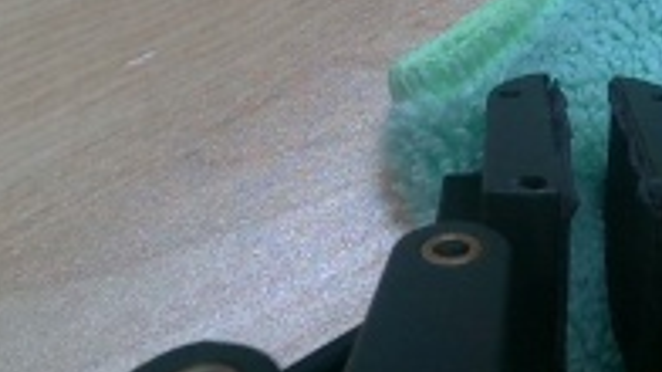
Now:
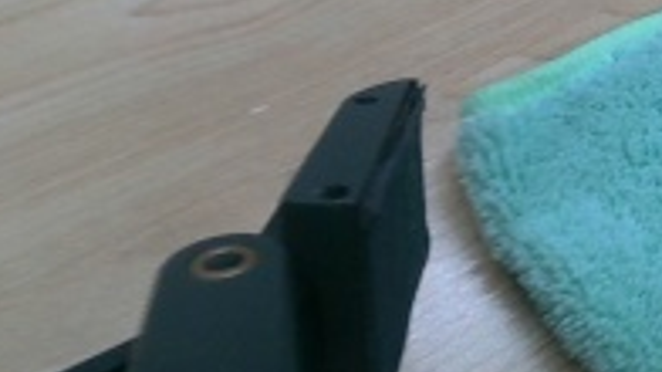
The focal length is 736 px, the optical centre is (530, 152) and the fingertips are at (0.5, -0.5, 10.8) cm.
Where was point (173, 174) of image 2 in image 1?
[14, 168]
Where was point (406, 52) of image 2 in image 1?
out of view
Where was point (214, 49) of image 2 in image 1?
out of view
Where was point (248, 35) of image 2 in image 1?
out of view
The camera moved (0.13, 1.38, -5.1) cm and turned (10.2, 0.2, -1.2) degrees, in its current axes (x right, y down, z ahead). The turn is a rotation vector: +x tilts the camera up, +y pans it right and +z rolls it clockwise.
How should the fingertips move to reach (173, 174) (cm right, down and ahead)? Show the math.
In image 1: (14, 168)
Lens distortion: small
With the camera's turn undone = (14, 168) rotated by (-10.2, -0.2, 1.2) degrees = (-1, 290)
Parallax in x = -1 - 173 = -174 px
Pixels from centre = -1 - 530 = -531 px
Depth = (focal length * move right - pixels from centre * move ahead) / parallax = (736 * 0.13 - (-531) * (-5.1)) / (-174) = (95.68 - 2708.1) / (-174) = -2612.42 / (-174) = 15.0 cm
Right of the camera = (x - centre x) * depth / focal length = (173 - 530) * 15.0 / 736 = -7.3 cm
Down from the camera = (y - centre y) * depth / focal length = (174 - 152) * 15.0 / 736 = 0.4 cm
Offset = (right, down, depth) - fingertips = (-7.3, 0.4, 15.0) - (0.5, -0.5, 10.8) = (-7.8, 0.9, 4.2) cm
Would the fingertips close on that exact spot? no
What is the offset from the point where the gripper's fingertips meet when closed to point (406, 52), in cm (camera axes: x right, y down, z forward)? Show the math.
In image 1: out of view, so can't triangulate
Depth by eye ~ 17.6 cm
Right of the camera = (x - centre x) * depth / focal length = (406 - 530) * 17.6 / 736 = -3.0 cm
Down from the camera = (y - centre y) * depth / focal length = (52 - 152) * 17.6 / 736 = -2.4 cm
Offset = (right, down, depth) - fingertips = (-3.0, -2.4, 17.6) - (0.5, -0.5, 10.8) = (-3.5, -1.9, 6.8) cm
Would the fingertips close on that exact spot? no
